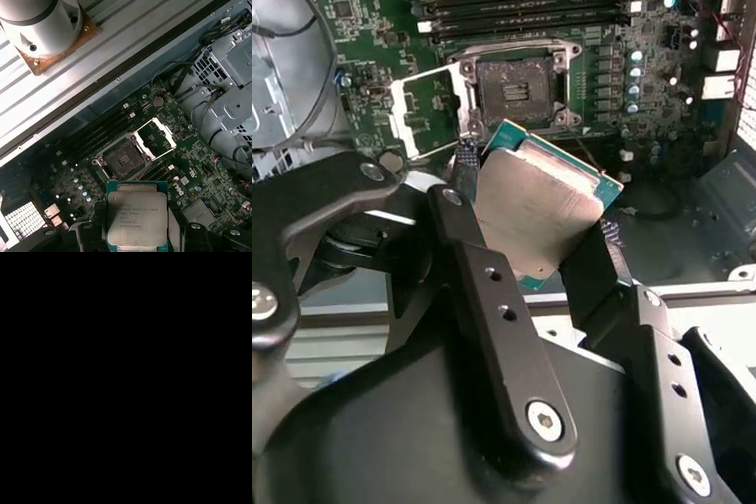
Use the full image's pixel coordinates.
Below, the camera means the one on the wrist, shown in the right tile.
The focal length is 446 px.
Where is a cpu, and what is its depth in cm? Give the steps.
Pixel: (548, 209)
Edges: (478, 172), (580, 239)
Apparent span = sqrt((580 - 478)^2 + (239 - 172)^2) = 122 px
Physical span ≈ 3.9 cm
Distance = focal length * physical span / apparent span = 446 * 3.9 / 122 = 14.3 cm
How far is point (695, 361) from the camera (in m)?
0.109
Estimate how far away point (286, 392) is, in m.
0.063
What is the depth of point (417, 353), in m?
0.071
